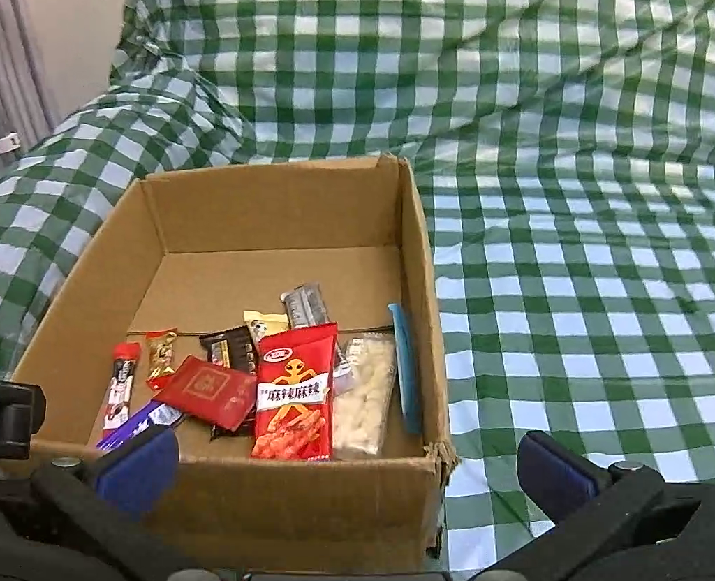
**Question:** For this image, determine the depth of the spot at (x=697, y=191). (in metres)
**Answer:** 0.652

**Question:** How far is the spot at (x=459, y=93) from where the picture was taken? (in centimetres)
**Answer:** 69.6

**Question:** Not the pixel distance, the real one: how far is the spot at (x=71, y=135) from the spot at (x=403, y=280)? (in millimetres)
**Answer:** 413

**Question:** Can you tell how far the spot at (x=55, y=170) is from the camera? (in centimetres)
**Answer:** 47.4

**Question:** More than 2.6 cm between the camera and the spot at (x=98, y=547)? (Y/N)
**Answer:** Y.

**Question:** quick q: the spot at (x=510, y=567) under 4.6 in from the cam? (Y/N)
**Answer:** Y.

